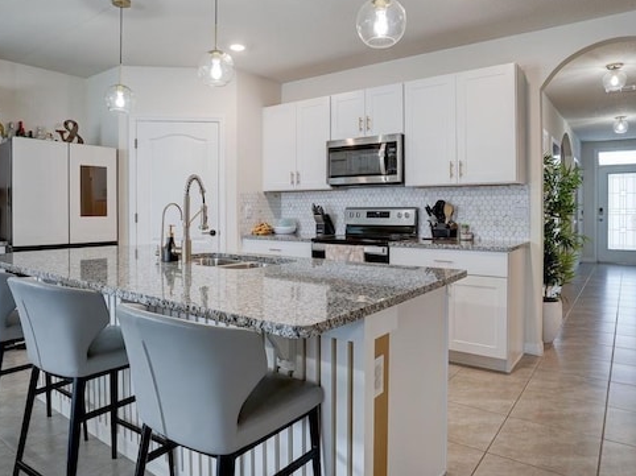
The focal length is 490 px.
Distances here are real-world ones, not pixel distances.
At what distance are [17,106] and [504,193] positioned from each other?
447 cm

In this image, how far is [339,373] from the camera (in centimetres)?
151

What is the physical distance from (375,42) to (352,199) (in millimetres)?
2734

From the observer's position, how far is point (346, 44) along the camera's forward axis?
4.07 m

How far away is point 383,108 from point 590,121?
5.58m

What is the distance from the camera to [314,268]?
220 cm

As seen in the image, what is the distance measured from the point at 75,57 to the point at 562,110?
6.40m

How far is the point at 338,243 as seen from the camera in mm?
4138

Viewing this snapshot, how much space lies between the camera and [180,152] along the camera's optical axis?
4.64 meters

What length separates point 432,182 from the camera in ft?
13.3

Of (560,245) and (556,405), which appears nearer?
(556,405)

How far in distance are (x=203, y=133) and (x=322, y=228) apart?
1500 mm

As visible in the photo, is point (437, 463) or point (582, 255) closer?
point (437, 463)

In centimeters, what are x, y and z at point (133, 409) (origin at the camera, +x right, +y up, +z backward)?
(-85, -79, -223)

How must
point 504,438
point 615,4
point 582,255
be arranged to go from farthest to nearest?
point 582,255
point 615,4
point 504,438

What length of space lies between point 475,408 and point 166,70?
3.88 metres

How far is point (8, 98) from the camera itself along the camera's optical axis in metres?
4.36

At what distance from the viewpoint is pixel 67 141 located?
4365 mm

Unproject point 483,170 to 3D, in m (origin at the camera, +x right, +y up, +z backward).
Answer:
(1.26, 0.52, -3.80)

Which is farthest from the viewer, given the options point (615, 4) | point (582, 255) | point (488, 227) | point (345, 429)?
point (582, 255)

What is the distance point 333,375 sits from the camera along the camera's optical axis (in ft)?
5.00

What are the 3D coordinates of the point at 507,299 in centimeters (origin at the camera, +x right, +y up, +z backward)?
(130, -42, -345)

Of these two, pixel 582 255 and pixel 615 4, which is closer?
pixel 615 4
